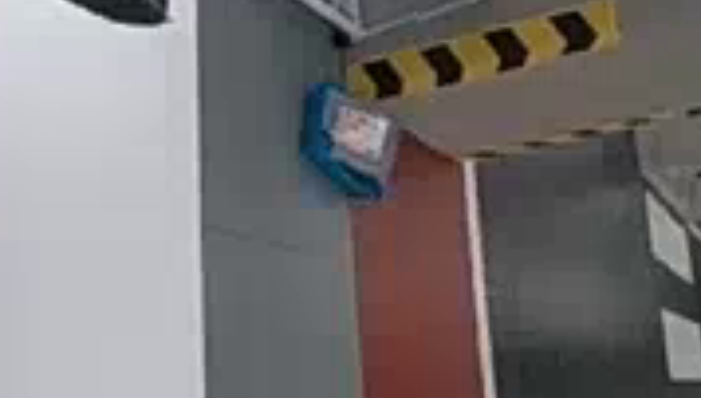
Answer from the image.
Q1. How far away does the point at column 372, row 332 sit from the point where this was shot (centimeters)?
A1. ~242.8 cm.

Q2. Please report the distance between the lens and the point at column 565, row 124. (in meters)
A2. ~2.839 m.

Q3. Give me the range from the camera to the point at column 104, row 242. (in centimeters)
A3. ~52.3 cm.

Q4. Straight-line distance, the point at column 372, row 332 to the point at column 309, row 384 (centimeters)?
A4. ~35.3 cm.

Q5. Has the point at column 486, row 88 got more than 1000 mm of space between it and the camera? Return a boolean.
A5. True

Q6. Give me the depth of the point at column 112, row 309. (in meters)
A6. ~0.515 m.

